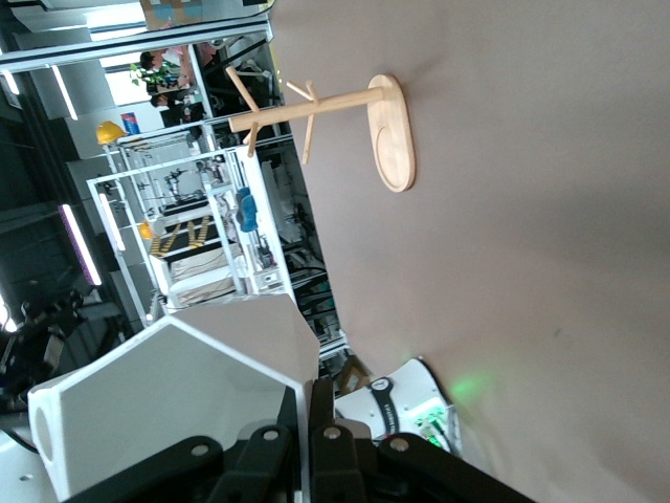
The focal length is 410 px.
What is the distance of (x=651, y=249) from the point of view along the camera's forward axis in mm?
396

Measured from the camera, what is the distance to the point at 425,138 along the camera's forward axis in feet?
2.315

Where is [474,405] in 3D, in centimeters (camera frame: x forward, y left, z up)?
(84.1, -28.6, -31.7)

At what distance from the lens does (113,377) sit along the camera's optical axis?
0.146 m

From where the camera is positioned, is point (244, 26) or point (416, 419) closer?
point (416, 419)

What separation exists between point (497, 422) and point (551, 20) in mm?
679

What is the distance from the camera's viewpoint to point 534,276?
56.1cm

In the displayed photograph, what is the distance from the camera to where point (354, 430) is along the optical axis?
0.137 metres

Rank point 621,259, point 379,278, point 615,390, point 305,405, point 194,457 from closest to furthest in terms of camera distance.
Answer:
point 194,457
point 305,405
point 621,259
point 615,390
point 379,278

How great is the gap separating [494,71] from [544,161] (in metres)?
0.133

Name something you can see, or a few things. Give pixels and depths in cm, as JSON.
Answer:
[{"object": "cup", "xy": [168, 403], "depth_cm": 16.5}]

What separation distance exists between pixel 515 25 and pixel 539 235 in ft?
0.836

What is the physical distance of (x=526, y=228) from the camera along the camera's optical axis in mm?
548

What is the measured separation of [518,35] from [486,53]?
2.22 inches

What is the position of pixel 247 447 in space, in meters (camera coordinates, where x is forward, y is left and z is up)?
(0.111, 0.025, -0.054)

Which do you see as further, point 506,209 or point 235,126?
point 235,126

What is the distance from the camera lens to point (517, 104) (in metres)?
0.494

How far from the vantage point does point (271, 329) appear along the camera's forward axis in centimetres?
16.8
